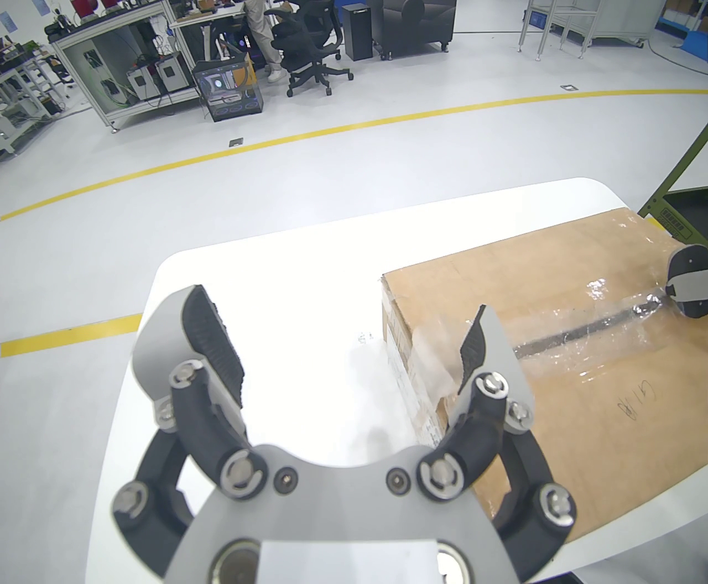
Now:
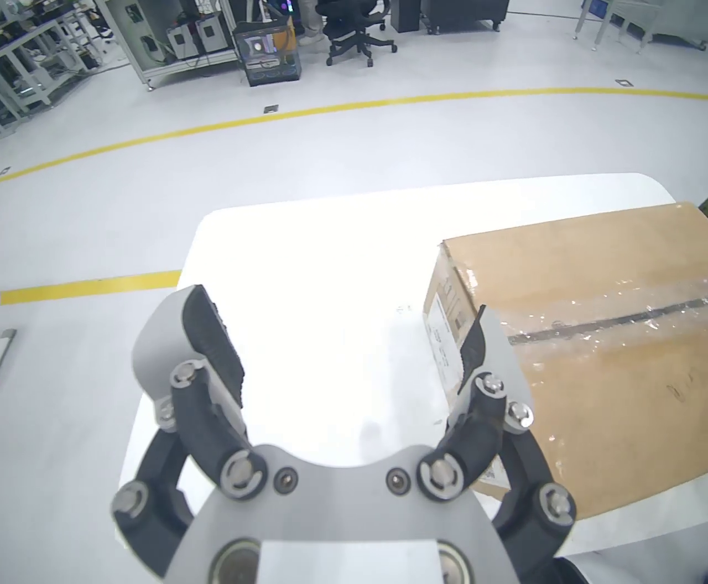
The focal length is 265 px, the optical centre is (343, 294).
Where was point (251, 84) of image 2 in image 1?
[214, 119]
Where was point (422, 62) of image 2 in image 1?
[378, 87]
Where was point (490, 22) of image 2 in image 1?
[438, 44]
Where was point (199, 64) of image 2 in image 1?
[162, 103]
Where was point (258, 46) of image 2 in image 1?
[218, 83]
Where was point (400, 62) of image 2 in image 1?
[357, 89]
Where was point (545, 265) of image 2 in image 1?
[481, 290]
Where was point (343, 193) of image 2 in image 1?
[313, 218]
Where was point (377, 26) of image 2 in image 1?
[333, 56]
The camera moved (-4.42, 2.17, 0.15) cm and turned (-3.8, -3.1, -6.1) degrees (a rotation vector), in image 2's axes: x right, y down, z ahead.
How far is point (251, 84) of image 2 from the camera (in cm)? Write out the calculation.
In image 1: (214, 119)
Lens distortion: too large to triangulate
Depth by eye ≈ 235.0 cm
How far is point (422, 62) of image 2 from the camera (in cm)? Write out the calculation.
In image 1: (378, 87)
Lens distortion: too large to triangulate
Depth by eye ≈ 231.8 cm
